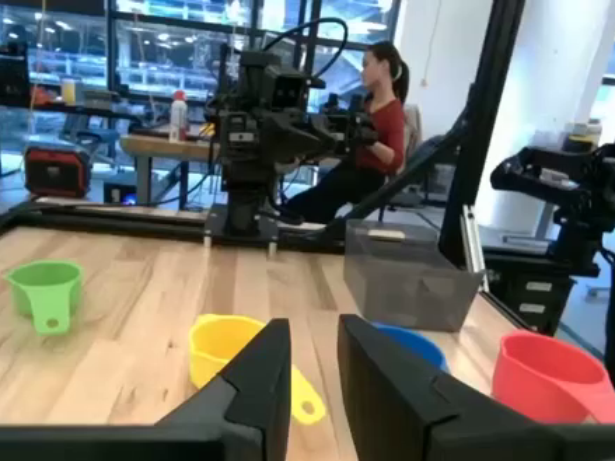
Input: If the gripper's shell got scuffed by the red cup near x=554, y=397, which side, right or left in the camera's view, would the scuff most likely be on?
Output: right
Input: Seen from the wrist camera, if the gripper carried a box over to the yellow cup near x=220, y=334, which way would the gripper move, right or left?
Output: left
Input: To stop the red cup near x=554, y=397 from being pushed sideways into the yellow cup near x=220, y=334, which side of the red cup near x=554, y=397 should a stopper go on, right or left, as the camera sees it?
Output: left
